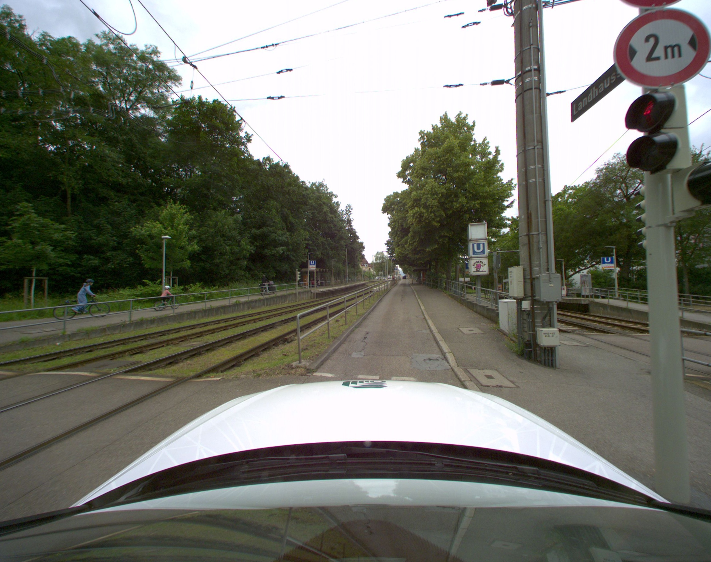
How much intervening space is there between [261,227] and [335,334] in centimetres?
2597

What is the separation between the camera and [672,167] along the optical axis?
1.82 m

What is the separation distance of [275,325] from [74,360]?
19.3 ft

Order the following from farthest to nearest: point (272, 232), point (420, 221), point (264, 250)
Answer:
point (264, 250) > point (272, 232) > point (420, 221)

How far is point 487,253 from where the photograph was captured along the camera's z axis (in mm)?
12195

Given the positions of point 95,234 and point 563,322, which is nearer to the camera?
point 563,322

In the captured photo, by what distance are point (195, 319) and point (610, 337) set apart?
17.7 metres

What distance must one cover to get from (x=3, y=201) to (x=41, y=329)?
1518cm

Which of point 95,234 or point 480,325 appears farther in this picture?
point 95,234

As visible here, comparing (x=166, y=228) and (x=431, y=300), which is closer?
(x=431, y=300)

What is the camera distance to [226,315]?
1576cm

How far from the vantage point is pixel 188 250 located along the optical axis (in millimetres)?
18465

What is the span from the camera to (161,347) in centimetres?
783

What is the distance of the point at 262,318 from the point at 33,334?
7572 mm

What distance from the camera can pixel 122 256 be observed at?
20.2 m

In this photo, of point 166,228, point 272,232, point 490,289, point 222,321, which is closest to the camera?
point 490,289

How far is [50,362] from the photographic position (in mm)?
5902

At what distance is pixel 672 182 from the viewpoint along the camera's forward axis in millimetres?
1790

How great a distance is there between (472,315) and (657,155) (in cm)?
863

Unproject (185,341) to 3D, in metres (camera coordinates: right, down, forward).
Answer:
(-5.57, 1.95, 8.45)

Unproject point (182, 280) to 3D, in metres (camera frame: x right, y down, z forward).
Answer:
(-16.05, 0.08, 24.04)

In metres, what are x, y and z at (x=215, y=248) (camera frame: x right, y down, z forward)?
(-12.00, -2.51, 22.07)

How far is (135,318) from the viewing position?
11.7 m
